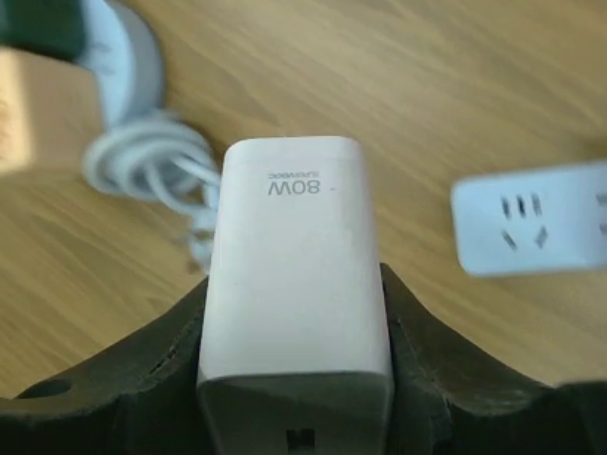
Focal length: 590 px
Prompt: How far off is the surface at <71, 107> from whoever took this picture (centimetres)?
Response: 28.5 cm

Prompt: whats closer to the camera the surface at <526, 130> or the surface at <403, 339>
Response: The surface at <403, 339>

Prompt: Depth to the surface at <544, 81>, please. Give it in centimetres.
Response: 26.7 cm

